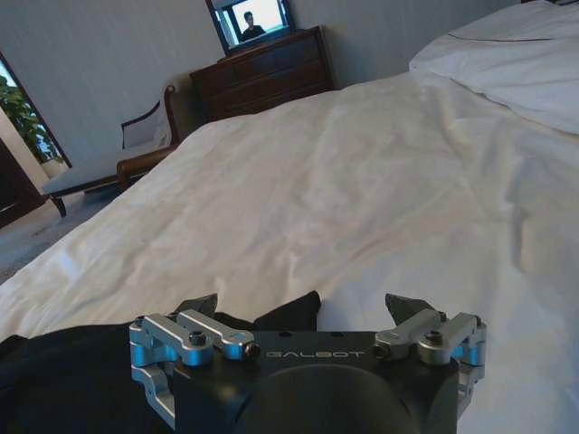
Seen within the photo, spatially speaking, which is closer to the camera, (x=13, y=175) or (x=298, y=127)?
(x=298, y=127)

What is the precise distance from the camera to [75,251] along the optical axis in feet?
2.417

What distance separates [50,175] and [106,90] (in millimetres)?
2002

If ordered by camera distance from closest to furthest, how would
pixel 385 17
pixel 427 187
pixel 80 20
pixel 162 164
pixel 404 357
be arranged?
pixel 404 357, pixel 427 187, pixel 162 164, pixel 385 17, pixel 80 20

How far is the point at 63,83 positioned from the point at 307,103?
3.593 metres

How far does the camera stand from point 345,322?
0.345m

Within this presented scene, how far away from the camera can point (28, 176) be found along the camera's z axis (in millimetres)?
4526

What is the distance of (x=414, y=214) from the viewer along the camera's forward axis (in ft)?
1.563

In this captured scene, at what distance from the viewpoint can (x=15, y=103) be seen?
454.5 cm

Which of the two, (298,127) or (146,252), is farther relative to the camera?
(298,127)

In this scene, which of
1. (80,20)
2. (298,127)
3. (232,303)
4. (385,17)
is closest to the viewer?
(232,303)

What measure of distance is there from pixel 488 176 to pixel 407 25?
3109 mm

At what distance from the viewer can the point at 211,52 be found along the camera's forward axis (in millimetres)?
3370

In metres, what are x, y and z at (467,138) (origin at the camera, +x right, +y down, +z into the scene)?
(0.314, -0.141, 0.610)

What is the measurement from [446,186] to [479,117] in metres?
0.268

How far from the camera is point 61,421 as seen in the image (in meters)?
0.331

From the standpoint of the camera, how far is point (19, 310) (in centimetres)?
57.7

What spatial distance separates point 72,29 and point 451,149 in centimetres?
413.1

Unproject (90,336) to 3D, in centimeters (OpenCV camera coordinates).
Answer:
(-23.2, 13.8, 41.4)

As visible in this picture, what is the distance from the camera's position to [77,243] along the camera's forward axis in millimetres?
779

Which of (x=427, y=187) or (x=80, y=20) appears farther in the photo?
(x=80, y=20)

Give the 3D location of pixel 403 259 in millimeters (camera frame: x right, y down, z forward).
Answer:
(129, 43, 390)

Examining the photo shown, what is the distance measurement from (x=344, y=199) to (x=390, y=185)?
75 mm
